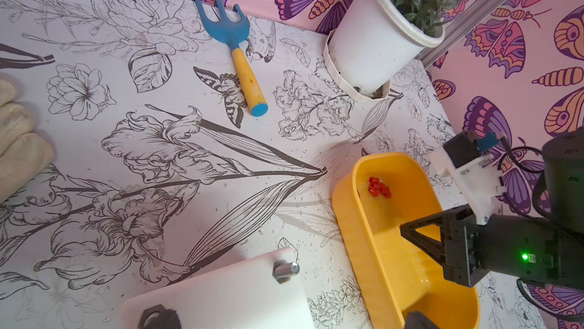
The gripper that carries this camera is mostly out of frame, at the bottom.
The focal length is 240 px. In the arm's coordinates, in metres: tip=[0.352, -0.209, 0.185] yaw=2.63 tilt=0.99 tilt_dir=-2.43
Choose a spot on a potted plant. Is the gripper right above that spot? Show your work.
Potted plant: at (390, 25)
Where the gripper would land: (246, 320)
Offset right in the image ≈ 0.182 m
Offset up in the image ≈ 0.362 m
Image right, in the arm's axes = (cos(yaw), sin(yaw)) = (cos(2.63), sin(2.63)) = (-0.872, 0.490)
Image up, in the arm's axes = (-sin(yaw), cos(yaw)) = (-0.490, -0.872)
Move = offset right × image right + offset up × image up = 0.182 × (-0.872, 0.490) + 0.362 × (-0.490, -0.872) = (-0.336, -0.226) m
Target = tip + move = (0.352, -0.209) + (-0.336, -0.226) = (0.016, -0.435) m
Distance to move = √((-0.336)² + (-0.226)²) = 0.405 m
Lined up (within 0.02 m)? 0.405 ≥ 0.02, so no
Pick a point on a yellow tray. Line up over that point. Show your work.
Yellow tray: at (400, 277)
Where the gripper would land: (246, 320)
Offset right in the image ≈ 0.274 m
Offset up in the image ≈ 0.047 m
Image right, in the arm's axes = (cos(yaw), sin(yaw)) = (cos(2.63), sin(2.63)) = (-0.872, 0.490)
Image up, in the arm's axes = (-sin(yaw), cos(yaw)) = (-0.490, -0.872)
Move = offset right × image right + offset up × image up = 0.274 × (-0.872, 0.490) + 0.047 × (-0.490, -0.872) = (-0.262, 0.093) m
Target = tip + move = (0.352, -0.209) + (-0.262, 0.093) = (0.090, -0.116) m
Distance to move = √((-0.262)² + 0.093²) = 0.278 m
Already lined up (within 0.02 m)? 0.278 ≥ 0.02, so no
